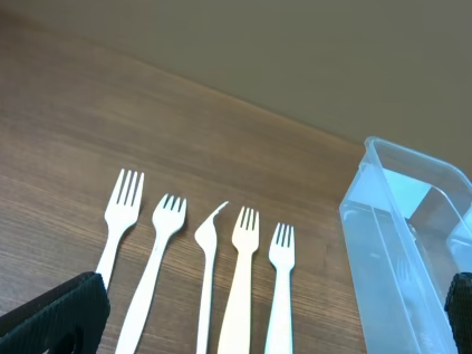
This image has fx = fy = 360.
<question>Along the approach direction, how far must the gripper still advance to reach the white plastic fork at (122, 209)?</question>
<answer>Moving straight along its axis, the tool tip reaches the level of the white plastic fork at (122, 209) after 0.199 m.</answer>
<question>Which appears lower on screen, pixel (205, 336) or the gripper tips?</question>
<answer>Pixel (205, 336) is lower in the image.</answer>
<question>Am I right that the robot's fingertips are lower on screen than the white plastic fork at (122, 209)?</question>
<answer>Yes.</answer>
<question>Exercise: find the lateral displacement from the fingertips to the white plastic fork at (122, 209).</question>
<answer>To line the gripper up with the white plastic fork at (122, 209), it needs to move 0.142 m to the left.</answer>
